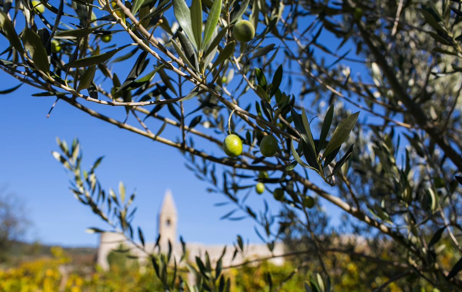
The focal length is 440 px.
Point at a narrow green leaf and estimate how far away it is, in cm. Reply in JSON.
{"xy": [94, 59], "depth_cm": 37.3}
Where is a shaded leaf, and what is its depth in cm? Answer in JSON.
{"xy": [341, 133], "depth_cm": 37.2}
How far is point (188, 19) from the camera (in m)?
0.366
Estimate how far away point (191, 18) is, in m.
0.364
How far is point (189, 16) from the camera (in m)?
0.366
